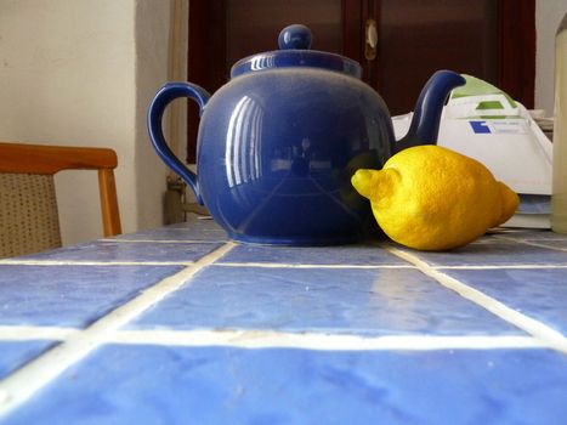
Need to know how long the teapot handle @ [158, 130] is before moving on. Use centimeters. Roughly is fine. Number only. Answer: 9
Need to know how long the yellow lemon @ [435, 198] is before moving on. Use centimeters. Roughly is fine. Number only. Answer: 10
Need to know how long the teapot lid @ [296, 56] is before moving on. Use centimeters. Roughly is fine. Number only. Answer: 8
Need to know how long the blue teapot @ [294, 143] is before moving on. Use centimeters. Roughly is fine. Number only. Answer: 19
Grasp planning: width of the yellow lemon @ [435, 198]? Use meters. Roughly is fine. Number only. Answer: 0.06
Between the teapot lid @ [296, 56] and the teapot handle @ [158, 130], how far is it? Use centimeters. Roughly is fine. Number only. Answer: 12
